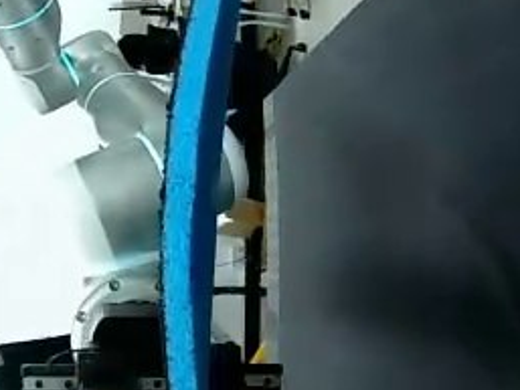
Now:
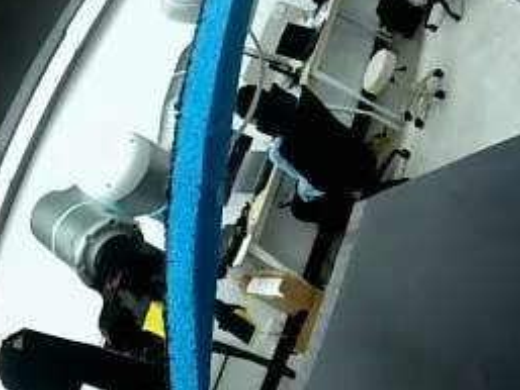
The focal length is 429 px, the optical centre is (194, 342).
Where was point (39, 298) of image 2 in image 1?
[3, 308]
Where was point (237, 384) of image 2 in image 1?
[224, 321]
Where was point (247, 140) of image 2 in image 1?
[146, 87]
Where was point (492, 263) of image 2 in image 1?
[413, 95]
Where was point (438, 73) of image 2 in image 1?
out of view
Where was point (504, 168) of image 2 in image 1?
[392, 5]
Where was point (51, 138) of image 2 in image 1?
out of view
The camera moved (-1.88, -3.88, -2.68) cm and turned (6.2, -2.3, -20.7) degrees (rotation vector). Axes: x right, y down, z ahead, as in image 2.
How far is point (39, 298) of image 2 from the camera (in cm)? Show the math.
In image 1: (3, 308)
Lens distortion: too large to triangulate
Estimated depth: about 314.2 cm
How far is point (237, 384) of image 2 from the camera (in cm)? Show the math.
In image 1: (224, 321)
Lens distortion: small
Without the rotation = (224, 321) rotated by (-6.2, 2.3, 20.7) degrees = (238, 382)
Parallax in y = 382 - 384 = -2 px, too small to triangulate
Estimated depth: about 330.9 cm
